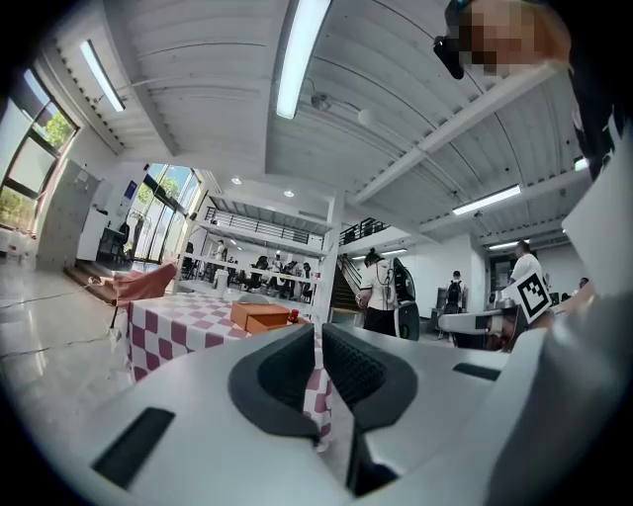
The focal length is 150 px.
- How much farther than the box at (x=260, y=316) is point (x=338, y=139) from the camera? Measure in centimetres. Reply in plain English.
- by 118 centimeters
- From where the camera stands, is point (x=400, y=242) or point (x=234, y=308) closer? Reply in plain English.
- Point (x=234, y=308) is in front.
- How far is point (x=347, y=161) from me, looking through this camera? Measure in centimetres. Reply in plain English.
- The depth is 213 centimeters.
